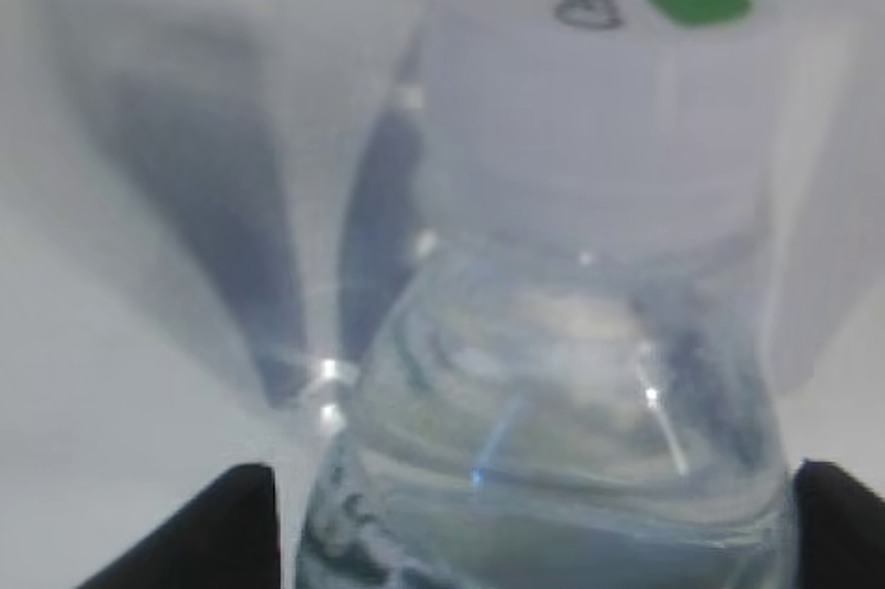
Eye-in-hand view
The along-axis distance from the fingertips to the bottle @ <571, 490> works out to 0.4 in.
